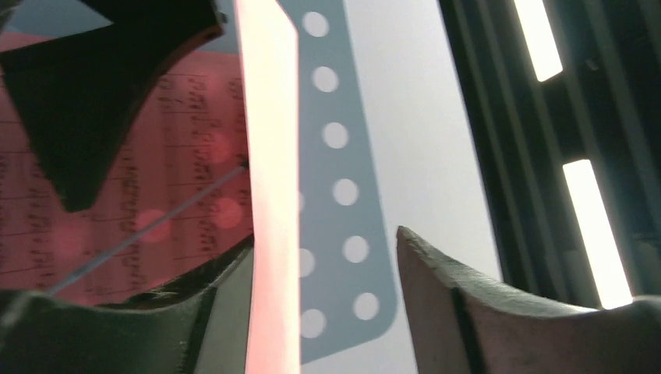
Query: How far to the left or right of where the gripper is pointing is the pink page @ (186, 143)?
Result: 9.2 centimeters to the left
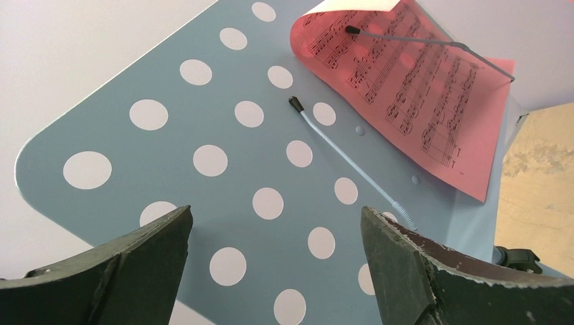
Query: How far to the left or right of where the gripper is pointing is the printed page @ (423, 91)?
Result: 14.0 centimeters to the right
